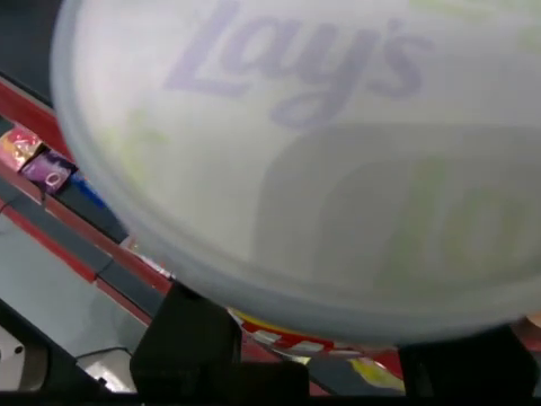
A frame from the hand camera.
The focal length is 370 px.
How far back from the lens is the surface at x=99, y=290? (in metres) about 1.151 m
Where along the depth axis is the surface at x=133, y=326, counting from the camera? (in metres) about 1.099 m
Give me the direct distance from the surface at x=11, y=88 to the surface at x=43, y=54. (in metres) about 0.064 m
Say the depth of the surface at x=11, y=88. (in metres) about 0.408 m
